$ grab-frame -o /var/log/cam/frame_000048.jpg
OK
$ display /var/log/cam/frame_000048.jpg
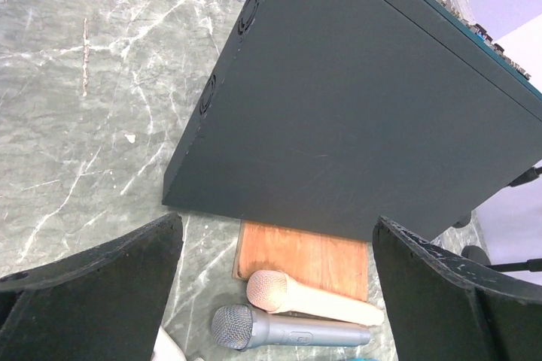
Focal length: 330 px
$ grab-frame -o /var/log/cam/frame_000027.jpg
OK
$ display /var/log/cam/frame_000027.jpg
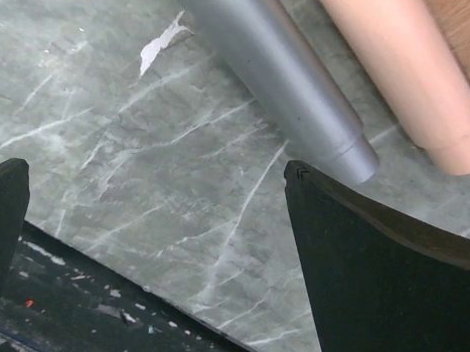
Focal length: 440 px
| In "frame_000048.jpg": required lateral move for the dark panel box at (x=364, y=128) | Right. |
